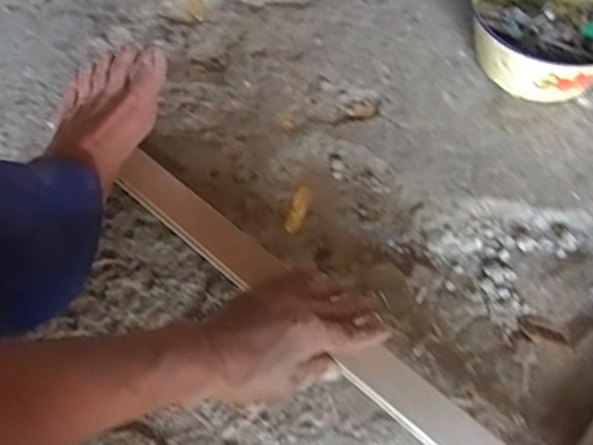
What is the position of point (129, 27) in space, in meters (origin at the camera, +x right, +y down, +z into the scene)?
(-0.207, -0.242, 0.759)

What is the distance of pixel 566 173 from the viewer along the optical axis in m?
0.645

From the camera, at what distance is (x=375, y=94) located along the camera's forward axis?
70.0cm

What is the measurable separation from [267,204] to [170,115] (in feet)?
0.532

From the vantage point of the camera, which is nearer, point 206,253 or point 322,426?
point 322,426

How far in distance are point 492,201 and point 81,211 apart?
397 mm

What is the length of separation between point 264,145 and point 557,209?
1.015 ft

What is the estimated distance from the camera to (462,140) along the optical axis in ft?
2.170

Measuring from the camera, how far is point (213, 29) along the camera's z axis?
2.485 ft

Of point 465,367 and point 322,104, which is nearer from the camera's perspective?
point 465,367

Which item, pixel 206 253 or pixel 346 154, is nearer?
pixel 206 253

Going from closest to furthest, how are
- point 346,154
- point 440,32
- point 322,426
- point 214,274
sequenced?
point 322,426
point 214,274
point 346,154
point 440,32

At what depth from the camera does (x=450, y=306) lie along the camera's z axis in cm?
58.3

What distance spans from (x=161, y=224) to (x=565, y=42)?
453mm

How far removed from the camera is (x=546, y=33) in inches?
25.24

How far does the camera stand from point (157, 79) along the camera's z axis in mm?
584

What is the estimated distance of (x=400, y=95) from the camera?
2.285ft

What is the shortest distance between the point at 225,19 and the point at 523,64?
0.361 m

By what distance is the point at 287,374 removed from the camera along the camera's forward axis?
46.4 cm

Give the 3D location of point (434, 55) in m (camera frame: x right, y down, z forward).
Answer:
(0.162, -0.197, 0.723)

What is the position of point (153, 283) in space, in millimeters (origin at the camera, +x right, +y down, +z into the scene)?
(-137, 59, 594)

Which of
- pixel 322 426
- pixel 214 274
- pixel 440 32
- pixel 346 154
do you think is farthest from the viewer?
pixel 440 32

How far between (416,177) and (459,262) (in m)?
0.100
